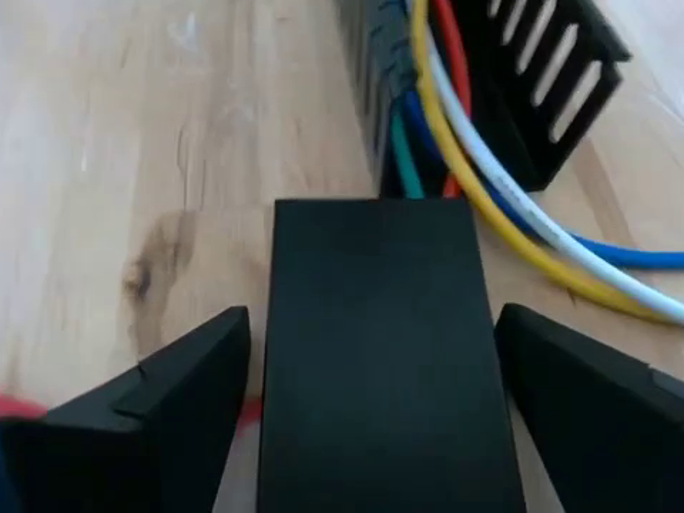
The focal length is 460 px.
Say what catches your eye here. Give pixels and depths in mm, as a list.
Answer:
- flat black strip [378, 355]: 91 mm

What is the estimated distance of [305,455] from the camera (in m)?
0.080

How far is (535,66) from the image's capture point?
0.135 m

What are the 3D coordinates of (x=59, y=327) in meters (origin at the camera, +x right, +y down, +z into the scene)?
(-0.067, 0.017, 0.108)

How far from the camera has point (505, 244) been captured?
126 millimetres

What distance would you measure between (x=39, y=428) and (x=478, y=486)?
6.8cm

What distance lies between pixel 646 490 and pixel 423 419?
0.034 meters

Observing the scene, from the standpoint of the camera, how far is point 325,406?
0.085m

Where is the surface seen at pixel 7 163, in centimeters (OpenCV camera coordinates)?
(-9.6, -2.7, 13.1)

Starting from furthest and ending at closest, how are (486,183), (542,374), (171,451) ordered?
(486,183) → (542,374) → (171,451)

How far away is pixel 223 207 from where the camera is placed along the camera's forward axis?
0.125m

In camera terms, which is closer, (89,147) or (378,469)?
(378,469)

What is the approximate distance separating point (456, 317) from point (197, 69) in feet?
0.384

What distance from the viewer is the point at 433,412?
85 mm

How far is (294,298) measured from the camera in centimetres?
9.7

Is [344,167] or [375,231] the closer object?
[375,231]

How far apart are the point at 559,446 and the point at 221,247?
0.286 ft

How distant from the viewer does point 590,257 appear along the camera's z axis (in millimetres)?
115
